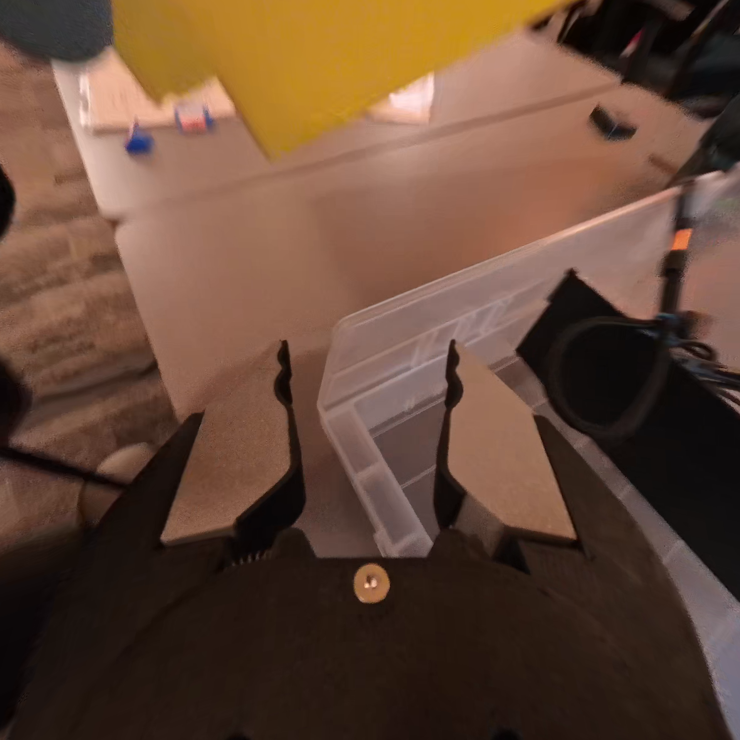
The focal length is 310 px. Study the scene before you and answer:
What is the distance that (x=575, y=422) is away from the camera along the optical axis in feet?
0.512

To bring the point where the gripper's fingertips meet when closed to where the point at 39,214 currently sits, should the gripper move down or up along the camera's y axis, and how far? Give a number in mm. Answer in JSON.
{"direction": "up", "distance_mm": 664}

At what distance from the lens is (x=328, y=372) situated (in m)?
0.141

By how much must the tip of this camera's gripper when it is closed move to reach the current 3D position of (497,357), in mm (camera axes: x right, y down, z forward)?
(94, 5, 74)

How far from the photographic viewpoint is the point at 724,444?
14.0 centimetres

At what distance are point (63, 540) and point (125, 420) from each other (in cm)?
91.4

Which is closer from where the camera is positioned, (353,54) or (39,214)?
(353,54)

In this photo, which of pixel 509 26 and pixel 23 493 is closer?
pixel 509 26

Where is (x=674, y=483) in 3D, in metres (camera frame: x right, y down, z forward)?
(0.162, 0.060, 0.165)

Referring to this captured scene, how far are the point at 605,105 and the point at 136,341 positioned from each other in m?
1.345

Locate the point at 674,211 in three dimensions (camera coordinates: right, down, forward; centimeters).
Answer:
(19.3, -10.0, 19.6)

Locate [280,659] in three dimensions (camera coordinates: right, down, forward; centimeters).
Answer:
(-1.2, 3.9, 4.2)

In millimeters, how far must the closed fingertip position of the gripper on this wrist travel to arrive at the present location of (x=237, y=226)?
213

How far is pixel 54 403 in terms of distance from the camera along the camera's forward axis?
3.165 ft

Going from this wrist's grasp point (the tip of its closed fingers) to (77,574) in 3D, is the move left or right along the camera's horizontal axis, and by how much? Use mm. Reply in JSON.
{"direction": "left", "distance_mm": 51}

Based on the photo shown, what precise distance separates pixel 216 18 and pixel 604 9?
2.969 metres

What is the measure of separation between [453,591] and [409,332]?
0.112 metres

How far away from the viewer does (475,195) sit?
32.9 cm

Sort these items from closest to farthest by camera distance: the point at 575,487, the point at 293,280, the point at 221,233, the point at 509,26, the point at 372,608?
1. the point at 372,608
2. the point at 575,487
3. the point at 509,26
4. the point at 293,280
5. the point at 221,233

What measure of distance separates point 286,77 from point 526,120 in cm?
48.0

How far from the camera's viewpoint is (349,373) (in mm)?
146

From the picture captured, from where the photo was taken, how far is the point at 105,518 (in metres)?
0.062

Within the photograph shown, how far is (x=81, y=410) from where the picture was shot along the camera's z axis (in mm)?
961

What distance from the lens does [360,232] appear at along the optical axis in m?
0.291

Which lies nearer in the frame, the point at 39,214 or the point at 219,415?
the point at 219,415

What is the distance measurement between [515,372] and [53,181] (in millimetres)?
2220

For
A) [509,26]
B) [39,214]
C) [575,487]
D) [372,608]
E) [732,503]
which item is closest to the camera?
[372,608]
